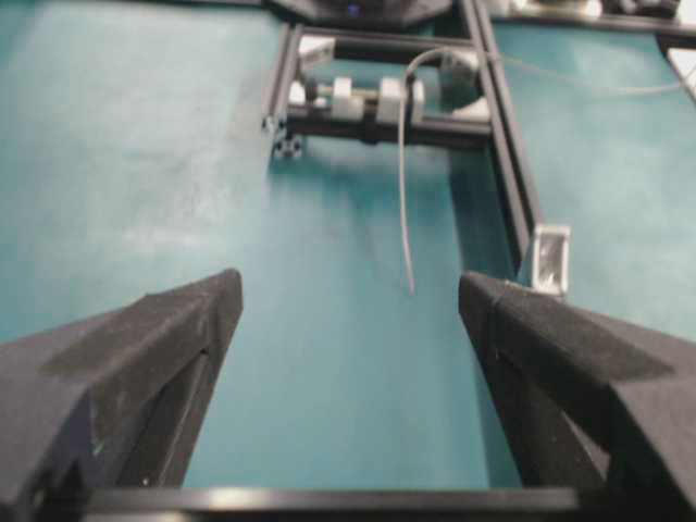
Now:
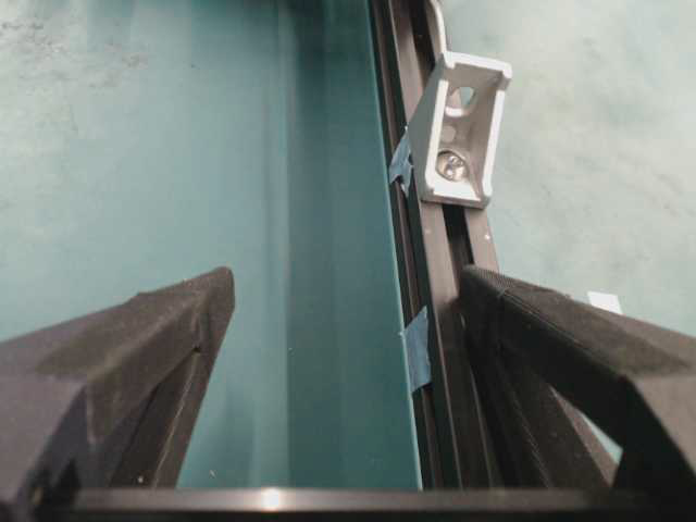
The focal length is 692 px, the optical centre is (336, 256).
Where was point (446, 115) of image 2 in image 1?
[540, 255]
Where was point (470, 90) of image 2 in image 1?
[551, 243]
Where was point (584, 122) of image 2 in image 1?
[636, 245]
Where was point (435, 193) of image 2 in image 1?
[538, 291]
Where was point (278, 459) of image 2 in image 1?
[474, 416]
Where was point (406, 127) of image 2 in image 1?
[522, 261]
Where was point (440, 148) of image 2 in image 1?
[539, 269]
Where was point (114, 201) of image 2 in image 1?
[382, 306]
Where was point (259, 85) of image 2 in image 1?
[442, 242]
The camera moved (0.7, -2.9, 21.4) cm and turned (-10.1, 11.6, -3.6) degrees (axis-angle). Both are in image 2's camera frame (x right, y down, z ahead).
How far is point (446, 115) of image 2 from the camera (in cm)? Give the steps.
Match in image 1: (540, 255)
Lens distortion: small
Without the rotation = (540, 255) rotated by (10.1, -11.6, 3.6) degrees = (399, 142)
Parallax in x = 399 − 446 = -47 px
Pixels from centre = 399 − 336 = 63 px
Depth = (focal length × move right − pixels from centre × move ahead) ÷ parallax = (692 × 0.7 − 63 × 21.4) ÷ (-47) = (484.4 − 1348.2) ÷ (-47) = -863.8 ÷ (-47) = 18.4 cm
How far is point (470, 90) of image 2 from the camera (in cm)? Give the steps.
Match in image 1: (551, 243)
Lens distortion: small
Without the rotation = (551, 243) rotated by (10.1, -11.6, 3.6) degrees = (411, 131)
Parallax in x = 411 − 470 = -59 px
Pixels from centre = 411 − 336 = 75 px
Depth = (focal length × move right − pixels from centre × move ahead) ÷ parallax = (692 × 0.7 − 75 × 21.4) ÷ (-59) = (484.4 − 1605) ÷ (-59) = -1120.6 ÷ (-59) = 19.0 cm
